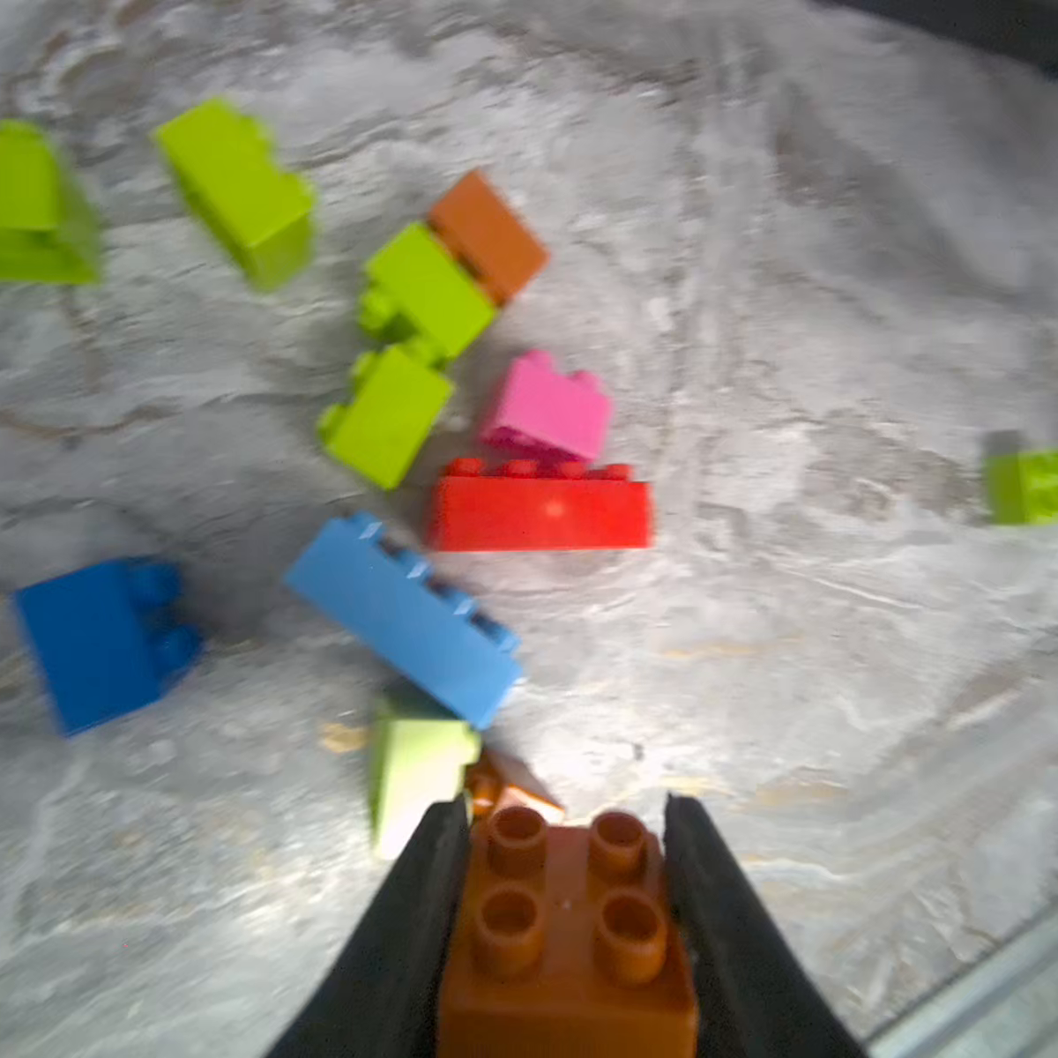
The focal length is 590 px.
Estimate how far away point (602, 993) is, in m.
0.07
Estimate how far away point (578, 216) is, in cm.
20.8
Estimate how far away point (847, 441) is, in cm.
24.5
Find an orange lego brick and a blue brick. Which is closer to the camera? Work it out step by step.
Orange lego brick: pixel (476, 226), depth ≈ 16.3 cm
Blue brick: pixel (112, 641), depth ≈ 13.0 cm
Depths: 13.0 < 16.3
Closer: blue brick
